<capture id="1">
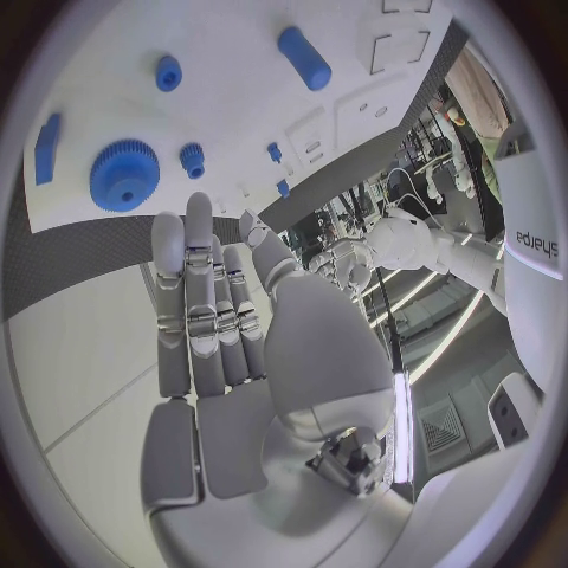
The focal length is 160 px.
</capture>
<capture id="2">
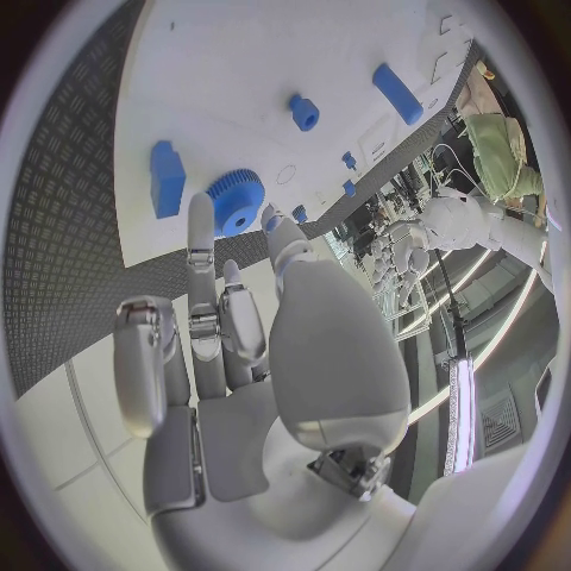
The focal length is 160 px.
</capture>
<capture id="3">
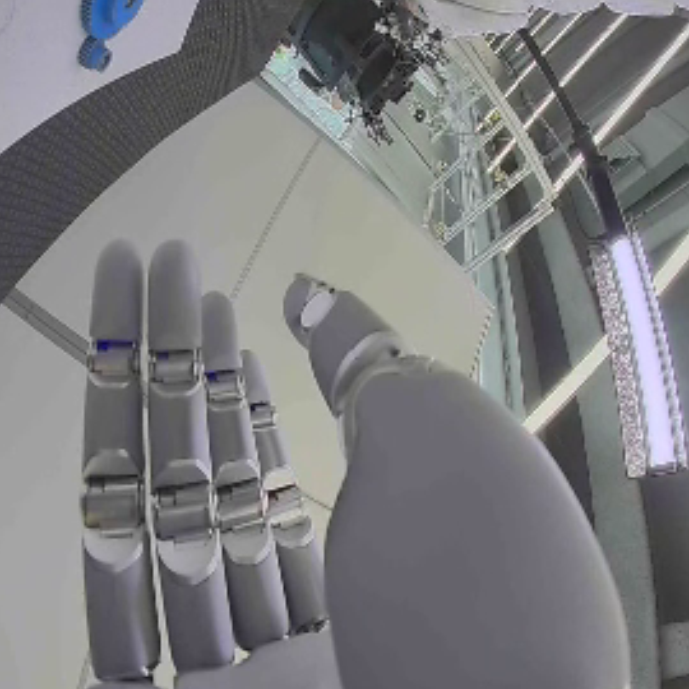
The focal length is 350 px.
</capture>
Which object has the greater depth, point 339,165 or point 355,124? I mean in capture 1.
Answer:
Point 339,165, it's more distant.
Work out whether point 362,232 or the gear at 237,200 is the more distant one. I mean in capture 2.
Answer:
That's point 362,232.
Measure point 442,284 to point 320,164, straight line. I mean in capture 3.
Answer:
~72.3 cm
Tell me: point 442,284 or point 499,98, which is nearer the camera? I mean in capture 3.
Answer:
Point 499,98, I think.
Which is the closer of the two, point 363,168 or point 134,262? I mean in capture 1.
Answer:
Point 134,262 is in front.
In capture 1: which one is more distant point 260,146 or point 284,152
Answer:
Point 284,152 is the farther one.
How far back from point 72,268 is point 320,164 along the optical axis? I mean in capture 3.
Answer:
My estimate is 34.2 cm.
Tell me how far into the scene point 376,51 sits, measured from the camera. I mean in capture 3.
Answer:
174.8 cm from the camera.
